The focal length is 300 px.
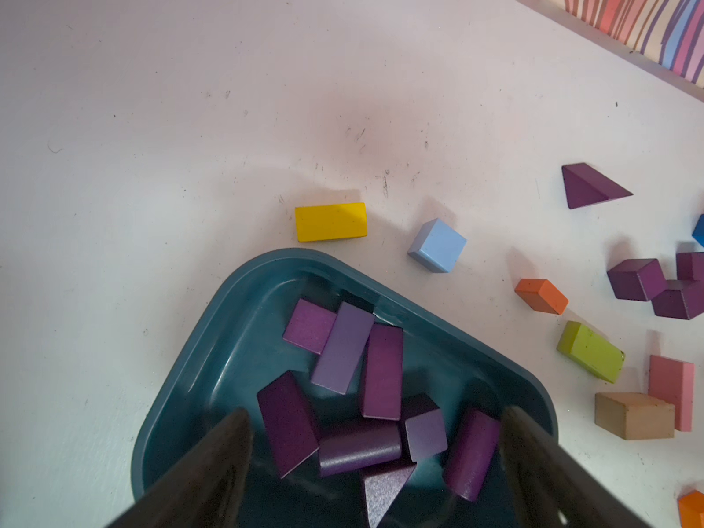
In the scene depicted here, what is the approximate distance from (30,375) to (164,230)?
0.119 metres

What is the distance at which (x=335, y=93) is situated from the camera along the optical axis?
0.245 m

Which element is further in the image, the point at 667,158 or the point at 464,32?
the point at 667,158

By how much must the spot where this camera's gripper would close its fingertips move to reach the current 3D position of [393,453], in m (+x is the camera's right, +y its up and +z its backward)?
(0.023, -0.079, -0.118)

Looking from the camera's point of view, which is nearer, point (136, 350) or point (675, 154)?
point (136, 350)

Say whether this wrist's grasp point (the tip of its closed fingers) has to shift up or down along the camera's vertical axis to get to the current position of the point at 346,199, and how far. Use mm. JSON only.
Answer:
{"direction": "up", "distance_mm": 99}

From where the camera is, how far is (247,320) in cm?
22.6

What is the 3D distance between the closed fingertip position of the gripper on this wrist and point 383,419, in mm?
139

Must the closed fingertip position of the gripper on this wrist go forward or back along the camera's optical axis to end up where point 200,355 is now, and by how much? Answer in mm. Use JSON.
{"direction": "forward", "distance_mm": 80}

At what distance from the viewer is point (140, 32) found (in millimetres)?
226

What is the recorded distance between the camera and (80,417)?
21.6cm

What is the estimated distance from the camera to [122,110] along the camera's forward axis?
0.223 meters

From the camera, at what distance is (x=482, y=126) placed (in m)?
0.265

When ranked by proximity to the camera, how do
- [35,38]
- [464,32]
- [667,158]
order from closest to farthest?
1. [35,38]
2. [464,32]
3. [667,158]

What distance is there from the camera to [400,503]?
0.243 meters

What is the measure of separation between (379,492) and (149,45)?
34.6cm

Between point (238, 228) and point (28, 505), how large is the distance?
0.694ft

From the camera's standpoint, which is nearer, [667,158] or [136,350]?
[136,350]

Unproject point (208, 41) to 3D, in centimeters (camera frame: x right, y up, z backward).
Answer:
(-10.9, 16.0, -23.2)

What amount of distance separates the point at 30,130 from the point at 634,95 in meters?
0.535

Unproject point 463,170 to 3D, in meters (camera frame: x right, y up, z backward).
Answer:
(0.103, 0.080, -0.261)

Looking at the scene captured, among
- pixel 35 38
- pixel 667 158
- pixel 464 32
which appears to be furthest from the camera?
pixel 667 158

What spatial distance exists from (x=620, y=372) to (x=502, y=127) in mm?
246

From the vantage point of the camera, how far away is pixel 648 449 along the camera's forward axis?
11.13 inches

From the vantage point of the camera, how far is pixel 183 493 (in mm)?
68

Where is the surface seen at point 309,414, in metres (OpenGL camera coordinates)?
(-0.029, -0.099, -0.214)

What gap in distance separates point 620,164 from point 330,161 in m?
0.305
